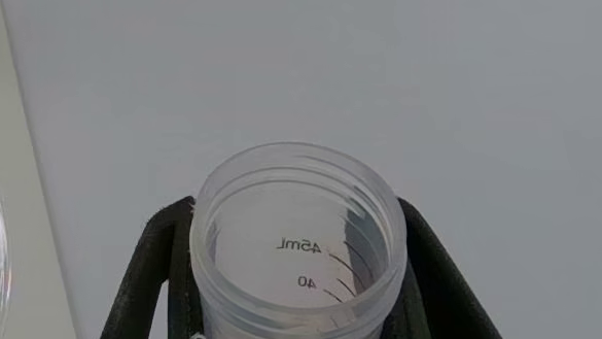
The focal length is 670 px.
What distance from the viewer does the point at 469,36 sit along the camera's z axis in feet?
1.162

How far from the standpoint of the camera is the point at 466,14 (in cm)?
35.5

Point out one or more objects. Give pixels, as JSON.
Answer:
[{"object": "clear test tube", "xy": [292, 320]}]

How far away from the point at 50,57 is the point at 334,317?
343 millimetres

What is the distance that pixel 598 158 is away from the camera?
0.340 metres

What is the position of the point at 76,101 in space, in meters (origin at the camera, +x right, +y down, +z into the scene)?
(-0.131, -0.040, 0.385)

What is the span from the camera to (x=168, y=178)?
37.1 centimetres

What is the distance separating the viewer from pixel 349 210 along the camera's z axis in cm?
11.9

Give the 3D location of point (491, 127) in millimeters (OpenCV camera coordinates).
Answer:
(93, -20, 348)

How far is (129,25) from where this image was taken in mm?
384

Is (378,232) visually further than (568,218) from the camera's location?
No

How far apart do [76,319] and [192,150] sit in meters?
0.119

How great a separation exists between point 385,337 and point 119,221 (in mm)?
296

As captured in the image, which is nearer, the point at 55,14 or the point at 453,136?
the point at 453,136

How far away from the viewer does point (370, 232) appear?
11.6 centimetres

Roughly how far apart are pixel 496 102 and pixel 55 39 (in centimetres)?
24.8

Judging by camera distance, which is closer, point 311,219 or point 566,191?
point 311,219

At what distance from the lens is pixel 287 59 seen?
0.367 m
